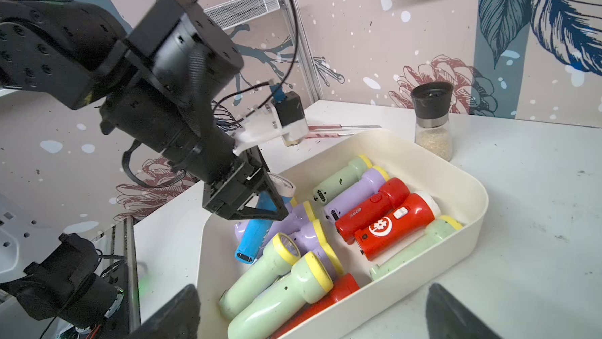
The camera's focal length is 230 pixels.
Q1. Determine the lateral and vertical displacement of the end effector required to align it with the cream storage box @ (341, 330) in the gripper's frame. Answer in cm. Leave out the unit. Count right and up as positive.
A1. [2.9, -16.8]

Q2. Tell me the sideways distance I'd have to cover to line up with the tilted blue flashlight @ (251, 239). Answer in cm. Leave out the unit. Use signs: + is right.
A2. -8.6

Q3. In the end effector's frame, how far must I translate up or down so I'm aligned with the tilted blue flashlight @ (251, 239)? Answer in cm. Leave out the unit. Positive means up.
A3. -13.5

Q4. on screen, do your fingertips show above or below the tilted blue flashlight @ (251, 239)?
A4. below

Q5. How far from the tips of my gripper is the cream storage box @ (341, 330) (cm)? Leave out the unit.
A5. 19.0

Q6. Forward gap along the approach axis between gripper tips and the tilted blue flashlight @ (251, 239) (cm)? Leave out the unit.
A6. 17.4

